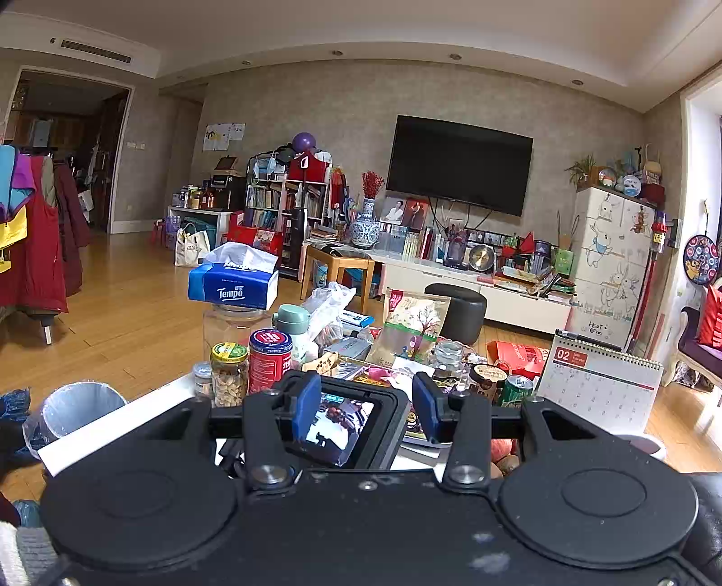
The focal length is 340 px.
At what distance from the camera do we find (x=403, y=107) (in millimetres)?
2739

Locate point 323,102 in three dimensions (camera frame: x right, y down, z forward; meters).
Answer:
(-0.468, -1.936, 2.956)

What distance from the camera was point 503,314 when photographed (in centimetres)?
228.9

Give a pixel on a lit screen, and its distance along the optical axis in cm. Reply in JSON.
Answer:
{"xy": [343, 426], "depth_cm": 18.1}

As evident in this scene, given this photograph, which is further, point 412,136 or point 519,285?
point 412,136

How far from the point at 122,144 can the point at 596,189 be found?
17.893 feet

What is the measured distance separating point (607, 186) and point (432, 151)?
150.6cm

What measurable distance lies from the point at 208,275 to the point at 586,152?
9.959ft

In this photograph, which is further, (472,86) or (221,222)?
(221,222)

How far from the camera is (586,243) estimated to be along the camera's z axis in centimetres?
215.1

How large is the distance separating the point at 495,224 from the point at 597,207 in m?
0.90

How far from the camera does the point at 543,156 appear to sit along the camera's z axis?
2.44 m

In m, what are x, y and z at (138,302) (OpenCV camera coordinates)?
(-1.415, 0.041, 1.707)

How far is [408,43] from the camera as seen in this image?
2.27 metres

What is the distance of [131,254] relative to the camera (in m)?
2.79

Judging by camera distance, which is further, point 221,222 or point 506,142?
point 221,222

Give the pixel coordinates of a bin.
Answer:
(72,410)

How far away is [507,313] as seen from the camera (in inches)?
89.62

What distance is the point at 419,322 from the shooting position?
81.3 centimetres
